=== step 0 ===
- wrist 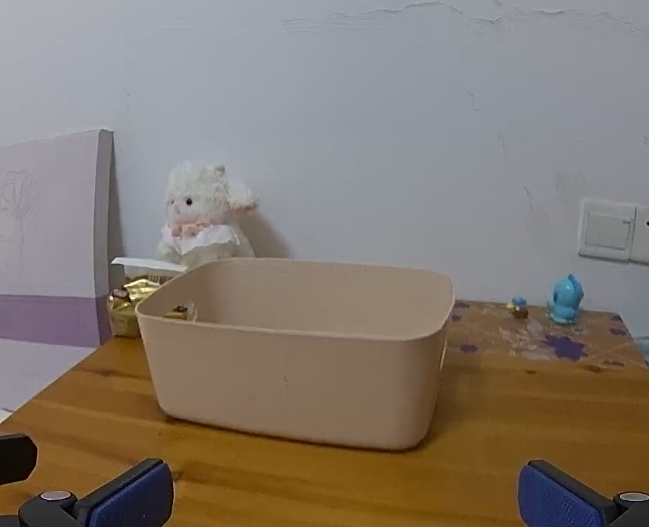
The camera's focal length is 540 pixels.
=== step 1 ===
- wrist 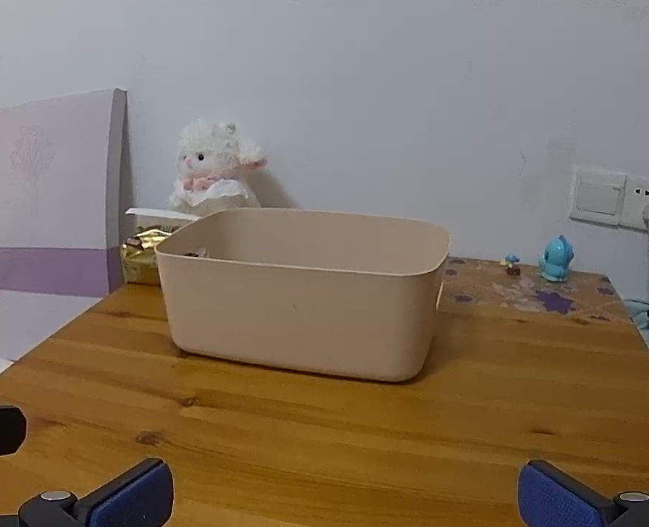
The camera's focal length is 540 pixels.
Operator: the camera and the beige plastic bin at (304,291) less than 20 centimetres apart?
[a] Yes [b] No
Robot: b
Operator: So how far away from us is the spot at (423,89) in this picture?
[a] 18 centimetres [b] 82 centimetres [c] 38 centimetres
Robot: b
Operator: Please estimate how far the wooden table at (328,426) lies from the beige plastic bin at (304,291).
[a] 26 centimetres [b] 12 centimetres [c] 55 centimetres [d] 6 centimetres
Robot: b
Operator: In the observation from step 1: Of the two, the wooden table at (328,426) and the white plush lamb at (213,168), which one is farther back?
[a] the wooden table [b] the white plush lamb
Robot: b
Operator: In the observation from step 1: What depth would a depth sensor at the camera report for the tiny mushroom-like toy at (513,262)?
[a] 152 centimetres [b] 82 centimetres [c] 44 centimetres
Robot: b
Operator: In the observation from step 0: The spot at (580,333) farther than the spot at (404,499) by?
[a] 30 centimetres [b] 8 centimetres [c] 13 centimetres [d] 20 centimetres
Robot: a
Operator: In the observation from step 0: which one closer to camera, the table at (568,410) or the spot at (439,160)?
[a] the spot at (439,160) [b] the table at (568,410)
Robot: b
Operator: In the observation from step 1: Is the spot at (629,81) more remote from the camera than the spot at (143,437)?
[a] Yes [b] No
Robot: a
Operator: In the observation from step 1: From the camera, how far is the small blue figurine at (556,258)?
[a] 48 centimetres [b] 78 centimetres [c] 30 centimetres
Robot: b
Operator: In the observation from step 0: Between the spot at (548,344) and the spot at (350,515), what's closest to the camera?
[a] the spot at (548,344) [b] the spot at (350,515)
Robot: b
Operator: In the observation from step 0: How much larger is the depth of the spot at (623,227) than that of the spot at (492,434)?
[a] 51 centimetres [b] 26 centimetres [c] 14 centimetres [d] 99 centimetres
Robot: b
